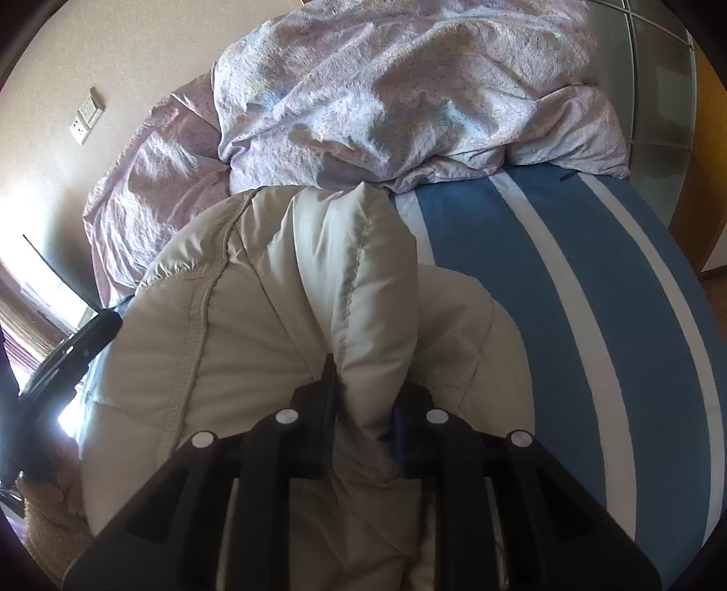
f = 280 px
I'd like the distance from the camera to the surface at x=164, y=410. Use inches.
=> Somewhere near 3.7 inches.
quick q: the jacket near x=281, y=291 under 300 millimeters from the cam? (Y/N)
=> Y.
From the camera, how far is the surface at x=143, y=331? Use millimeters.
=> 120 millimeters or so.
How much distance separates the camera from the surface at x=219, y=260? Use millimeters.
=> 141 millimeters.
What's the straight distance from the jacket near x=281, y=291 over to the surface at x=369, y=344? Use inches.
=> They're about 2.2 inches apart.
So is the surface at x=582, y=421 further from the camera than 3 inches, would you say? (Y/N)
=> Y.
